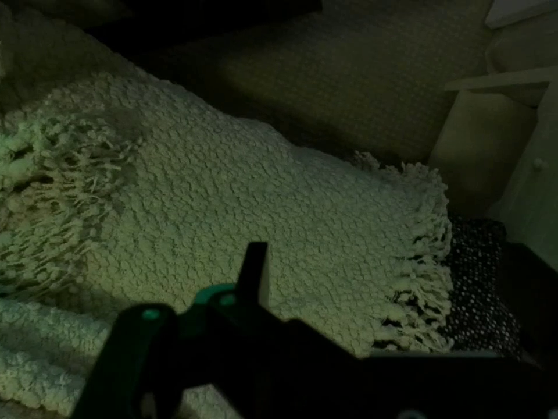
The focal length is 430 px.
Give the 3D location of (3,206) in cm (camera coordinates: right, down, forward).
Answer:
(-26.7, -0.2, 42.8)

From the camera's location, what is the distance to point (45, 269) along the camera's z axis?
0.427 meters

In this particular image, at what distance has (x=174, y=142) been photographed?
54.9 centimetres

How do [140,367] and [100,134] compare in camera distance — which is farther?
[100,134]

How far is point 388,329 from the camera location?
489 millimetres

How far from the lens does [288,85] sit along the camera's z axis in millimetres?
1101

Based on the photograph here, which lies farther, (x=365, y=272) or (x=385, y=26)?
(x=385, y=26)

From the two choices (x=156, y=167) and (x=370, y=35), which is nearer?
(x=156, y=167)

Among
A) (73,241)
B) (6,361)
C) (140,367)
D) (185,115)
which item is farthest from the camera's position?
(185,115)

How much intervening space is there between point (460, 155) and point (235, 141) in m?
0.705

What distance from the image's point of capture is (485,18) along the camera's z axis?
3.622 ft

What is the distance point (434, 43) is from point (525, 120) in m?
0.305

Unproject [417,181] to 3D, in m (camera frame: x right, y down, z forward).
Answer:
(0.229, -0.047, 0.698)

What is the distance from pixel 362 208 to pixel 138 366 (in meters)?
0.516

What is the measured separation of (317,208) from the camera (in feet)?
1.832

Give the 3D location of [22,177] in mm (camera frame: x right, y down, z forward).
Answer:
(-247, -31, 426)

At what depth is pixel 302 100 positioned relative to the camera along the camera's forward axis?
111.2 cm

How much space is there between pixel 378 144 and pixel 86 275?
875mm

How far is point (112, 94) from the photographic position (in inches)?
22.27

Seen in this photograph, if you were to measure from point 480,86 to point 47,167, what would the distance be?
3.041ft

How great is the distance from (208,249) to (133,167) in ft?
0.426

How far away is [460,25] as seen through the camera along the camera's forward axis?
3.621 ft

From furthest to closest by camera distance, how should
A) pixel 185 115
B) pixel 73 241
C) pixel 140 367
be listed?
pixel 185 115
pixel 73 241
pixel 140 367
